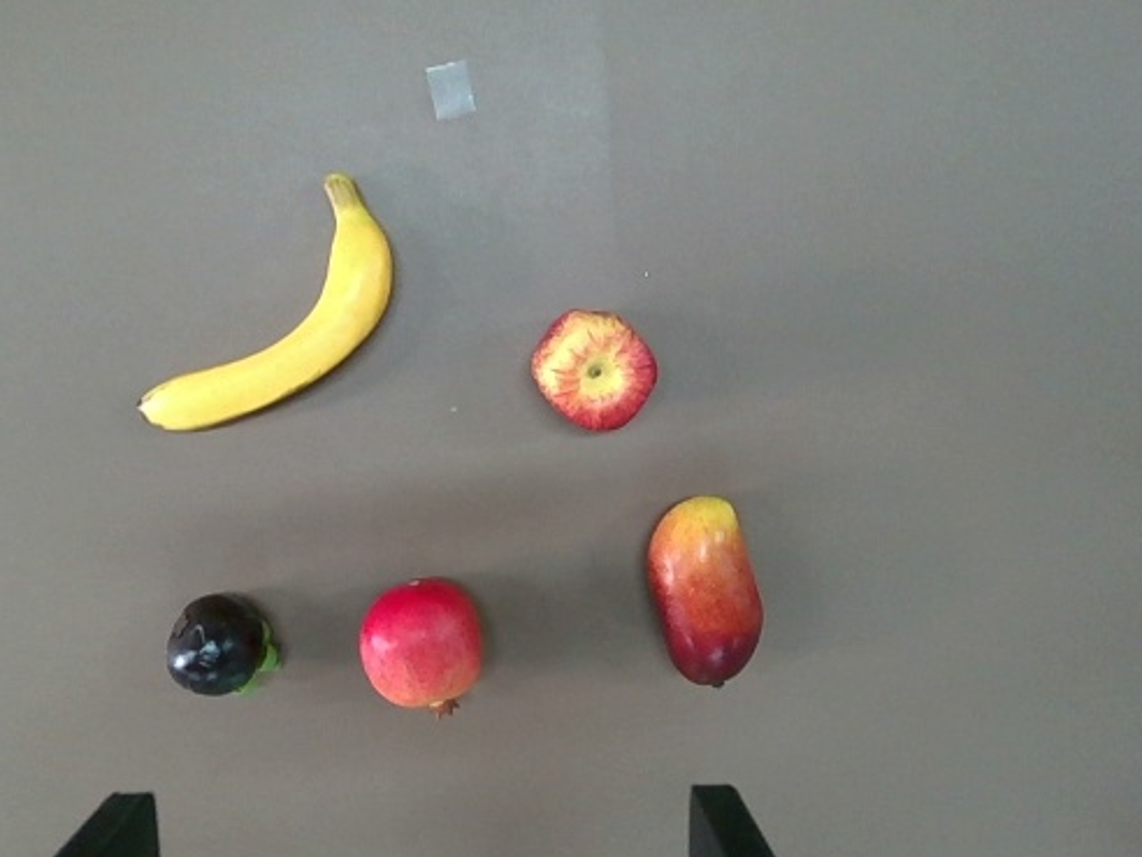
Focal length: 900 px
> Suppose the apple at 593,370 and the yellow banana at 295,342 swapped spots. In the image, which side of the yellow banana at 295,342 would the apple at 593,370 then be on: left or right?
left
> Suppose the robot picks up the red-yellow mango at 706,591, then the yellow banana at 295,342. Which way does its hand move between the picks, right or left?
left
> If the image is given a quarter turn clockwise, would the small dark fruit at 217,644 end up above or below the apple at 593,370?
above
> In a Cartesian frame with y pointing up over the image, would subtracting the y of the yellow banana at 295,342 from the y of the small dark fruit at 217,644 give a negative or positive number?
negative
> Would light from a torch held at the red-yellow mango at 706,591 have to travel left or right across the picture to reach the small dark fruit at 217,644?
left
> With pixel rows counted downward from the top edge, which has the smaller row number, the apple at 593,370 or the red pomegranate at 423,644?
the apple
